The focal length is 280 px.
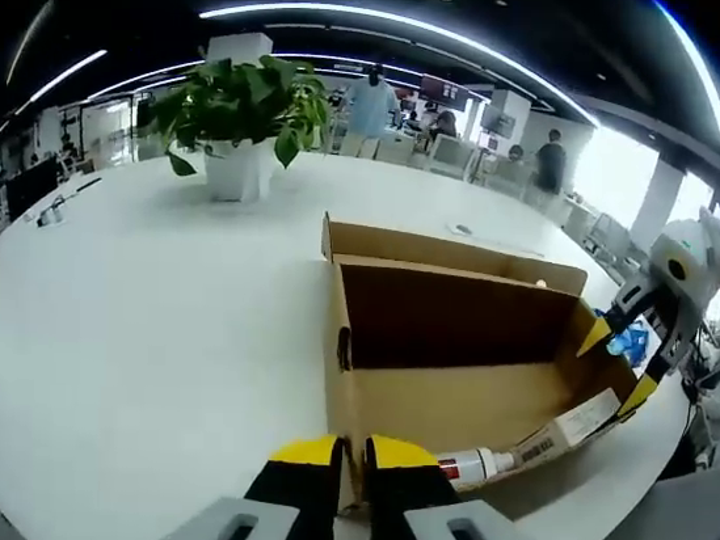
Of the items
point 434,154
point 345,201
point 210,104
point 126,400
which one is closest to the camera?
point 126,400

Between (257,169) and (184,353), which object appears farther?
(257,169)

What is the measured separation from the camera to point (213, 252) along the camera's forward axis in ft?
1.122

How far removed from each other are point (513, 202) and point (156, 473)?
1.322 meters

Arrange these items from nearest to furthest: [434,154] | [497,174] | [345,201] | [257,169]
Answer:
1. [257,169]
2. [345,201]
3. [434,154]
4. [497,174]

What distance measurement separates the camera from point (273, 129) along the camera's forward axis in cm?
42.9

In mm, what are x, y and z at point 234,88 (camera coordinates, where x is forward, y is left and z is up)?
(329, 189, 291)

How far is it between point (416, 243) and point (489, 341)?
0.532 ft

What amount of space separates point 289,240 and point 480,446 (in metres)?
0.351

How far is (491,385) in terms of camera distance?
0.233 meters

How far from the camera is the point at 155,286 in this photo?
0.265 metres

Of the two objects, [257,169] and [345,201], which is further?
[345,201]

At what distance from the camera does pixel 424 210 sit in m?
0.622

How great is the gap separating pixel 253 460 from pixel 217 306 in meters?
0.167

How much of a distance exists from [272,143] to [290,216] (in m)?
0.154

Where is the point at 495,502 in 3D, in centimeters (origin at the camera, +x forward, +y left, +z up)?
(13.6, -10.7, -17.3)

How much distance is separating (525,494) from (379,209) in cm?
53.8

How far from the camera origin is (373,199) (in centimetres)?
61.4

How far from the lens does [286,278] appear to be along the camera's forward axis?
1.049 ft

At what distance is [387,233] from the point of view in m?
0.351

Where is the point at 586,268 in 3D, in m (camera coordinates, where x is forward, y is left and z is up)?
(0.654, -0.710, 0.037)

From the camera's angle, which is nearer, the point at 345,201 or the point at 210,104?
the point at 210,104

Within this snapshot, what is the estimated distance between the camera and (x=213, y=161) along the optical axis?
17.33 inches
